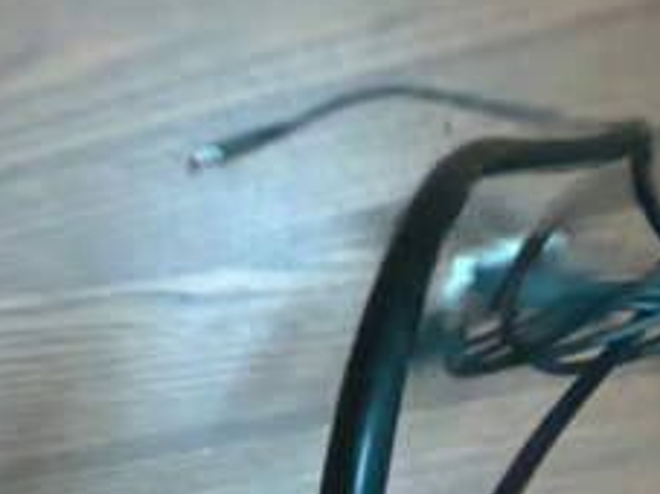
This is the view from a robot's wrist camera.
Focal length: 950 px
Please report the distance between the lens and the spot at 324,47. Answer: 48.1 centimetres
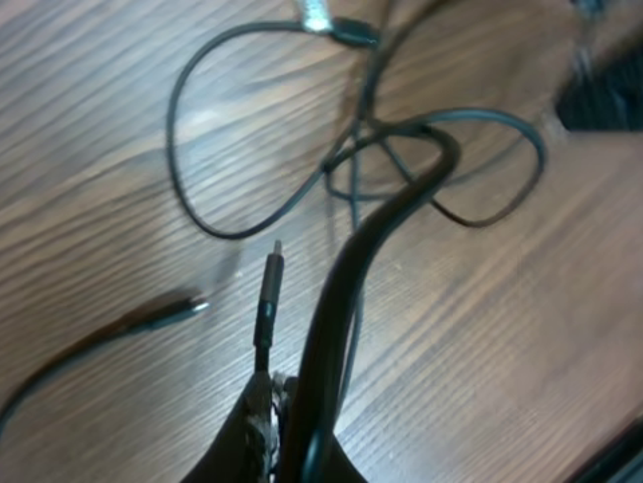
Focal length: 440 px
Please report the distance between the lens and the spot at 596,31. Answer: 29.9 centimetres
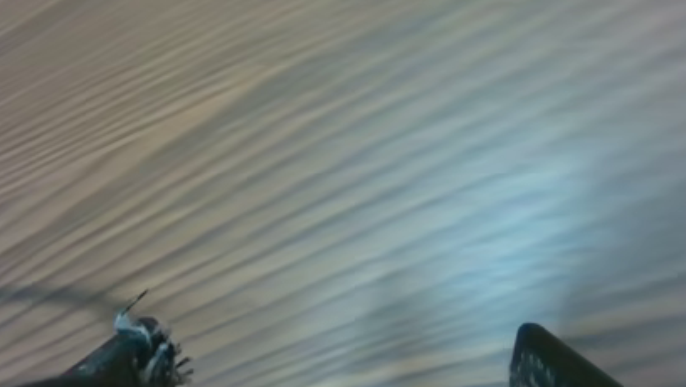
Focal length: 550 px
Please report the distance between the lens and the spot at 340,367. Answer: 19.2 centimetres
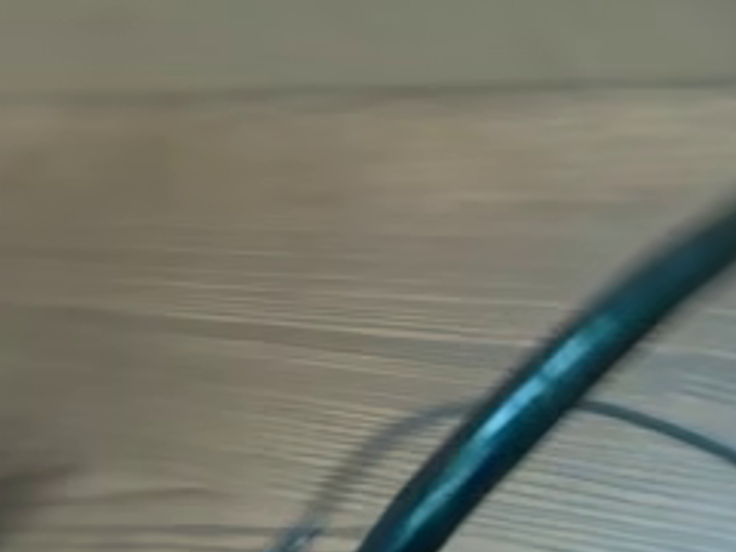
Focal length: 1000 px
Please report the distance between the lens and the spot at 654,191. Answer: 49.1 centimetres
